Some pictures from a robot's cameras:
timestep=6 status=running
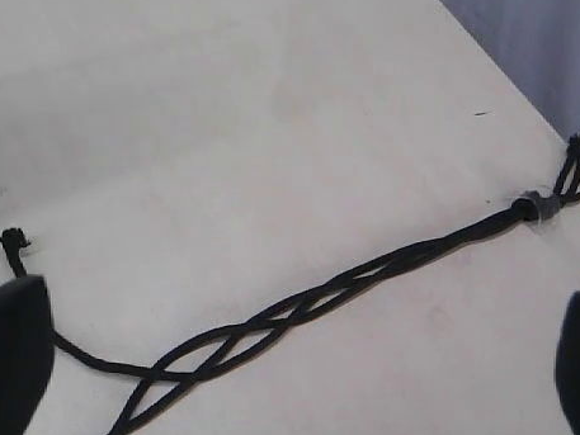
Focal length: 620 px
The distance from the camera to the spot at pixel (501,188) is 24.8 inches.
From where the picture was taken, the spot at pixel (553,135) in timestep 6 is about 27.3 inches away.
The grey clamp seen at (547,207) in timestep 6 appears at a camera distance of 24.0 inches.
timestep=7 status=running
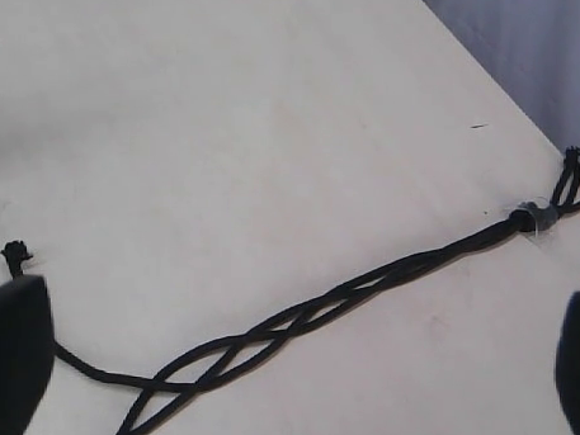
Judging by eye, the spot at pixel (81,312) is 18.0 inches from the camera.
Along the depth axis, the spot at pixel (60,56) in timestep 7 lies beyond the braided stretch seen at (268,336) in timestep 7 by 3.6 inches.
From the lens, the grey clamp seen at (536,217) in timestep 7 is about 23.9 inches away.
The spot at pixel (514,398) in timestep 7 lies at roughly 20.6 inches from the camera.
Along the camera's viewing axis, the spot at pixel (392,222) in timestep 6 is 22.4 inches out.
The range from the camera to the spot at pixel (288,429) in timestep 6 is 17.8 inches.
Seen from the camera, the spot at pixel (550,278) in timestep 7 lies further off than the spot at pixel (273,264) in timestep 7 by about 3.1 inches.
